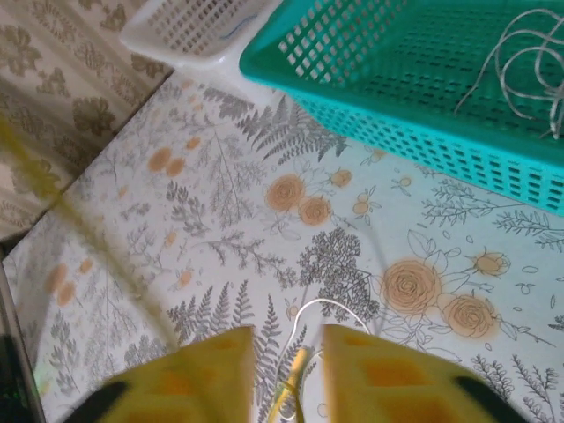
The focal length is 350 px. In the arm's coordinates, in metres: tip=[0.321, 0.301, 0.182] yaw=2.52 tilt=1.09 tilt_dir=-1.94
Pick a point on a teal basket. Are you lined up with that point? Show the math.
Teal basket: pixel (379, 110)
Going straight down, the gripper lands at: (397, 396)
Error right in the image: about 0.034 m (as if seen from straight overhead; perspective puts the point's pixel left of the landing spot)
Error up in the image: about 0.134 m
Image right, in the arm's axes = (cos(yaw), sin(yaw)) = (cos(2.52), sin(2.52)) = (-0.813, 0.582)
Image up, in the arm's axes = (-sin(yaw), cos(yaw)) = (-0.582, -0.813)
Move = error right * image right + error up * image up = 0.034 * (-0.813, 0.582) + 0.134 * (-0.582, -0.813) = (-0.106, -0.089) m
New position = tip + move = (0.321, 0.301) + (-0.106, -0.089) = (0.215, 0.212) m
Distance to move = sqrt((-0.106)^2 + (-0.089)^2) = 0.138 m
Lined up (within 0.02 m)? 0.138 >= 0.02, so no
